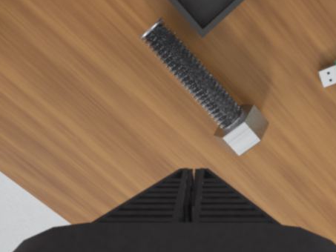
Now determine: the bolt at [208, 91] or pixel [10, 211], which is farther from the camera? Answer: Pixel [10, 211]
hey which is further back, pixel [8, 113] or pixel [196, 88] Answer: Pixel [8, 113]
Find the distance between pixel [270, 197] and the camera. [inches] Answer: 11.9 inches
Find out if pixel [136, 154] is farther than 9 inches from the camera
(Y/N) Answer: Y
